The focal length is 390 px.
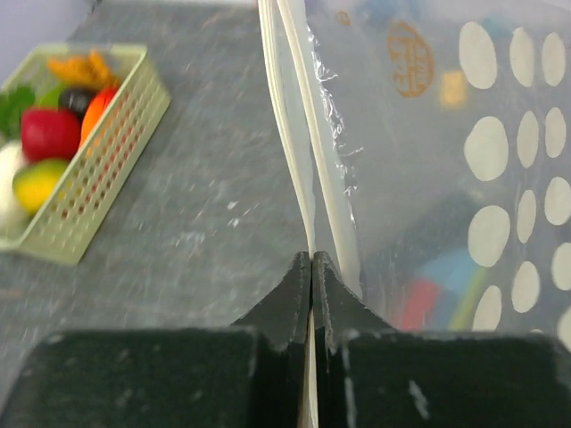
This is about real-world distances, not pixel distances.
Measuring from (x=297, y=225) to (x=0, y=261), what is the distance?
39.0 centimetres

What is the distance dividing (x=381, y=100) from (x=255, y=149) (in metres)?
0.34

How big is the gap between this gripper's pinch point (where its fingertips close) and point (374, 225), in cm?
3.3

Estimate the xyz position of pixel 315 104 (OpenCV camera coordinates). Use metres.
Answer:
(0.013, -0.045, 0.160)

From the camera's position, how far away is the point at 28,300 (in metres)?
0.47

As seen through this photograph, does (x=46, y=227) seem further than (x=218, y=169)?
No

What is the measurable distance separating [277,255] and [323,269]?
0.29 metres

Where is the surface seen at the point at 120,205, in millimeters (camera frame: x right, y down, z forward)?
(-208, -11, 507)

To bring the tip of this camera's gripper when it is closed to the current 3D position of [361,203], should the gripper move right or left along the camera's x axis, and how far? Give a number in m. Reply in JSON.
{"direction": "right", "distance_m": 0.022}

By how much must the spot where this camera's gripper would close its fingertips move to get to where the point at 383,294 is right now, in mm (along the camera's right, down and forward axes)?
(32, 18, 14)

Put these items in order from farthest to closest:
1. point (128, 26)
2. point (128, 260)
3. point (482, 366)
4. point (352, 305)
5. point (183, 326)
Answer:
1. point (128, 26)
2. point (128, 260)
3. point (183, 326)
4. point (352, 305)
5. point (482, 366)

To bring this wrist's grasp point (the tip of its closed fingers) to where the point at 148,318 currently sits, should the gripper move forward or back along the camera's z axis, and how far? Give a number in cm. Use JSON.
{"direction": "forward", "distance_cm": 26.9}

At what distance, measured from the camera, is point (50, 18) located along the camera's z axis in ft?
2.56

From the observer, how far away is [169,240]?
460 millimetres

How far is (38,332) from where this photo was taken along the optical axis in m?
0.45

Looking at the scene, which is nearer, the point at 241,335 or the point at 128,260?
the point at 241,335

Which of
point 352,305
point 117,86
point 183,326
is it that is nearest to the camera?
point 352,305

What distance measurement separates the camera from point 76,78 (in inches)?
22.14

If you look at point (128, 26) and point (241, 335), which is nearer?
point (241, 335)

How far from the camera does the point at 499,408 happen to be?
0.03 m

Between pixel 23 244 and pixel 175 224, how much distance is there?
14.8 centimetres

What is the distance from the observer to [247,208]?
45.1 centimetres

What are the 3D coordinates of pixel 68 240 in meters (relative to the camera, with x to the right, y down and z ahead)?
(-0.244, 0.030, 0.455)

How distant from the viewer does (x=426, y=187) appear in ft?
0.55

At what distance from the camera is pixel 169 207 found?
0.48 m

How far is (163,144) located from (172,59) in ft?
0.58

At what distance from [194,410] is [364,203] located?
0.456ft
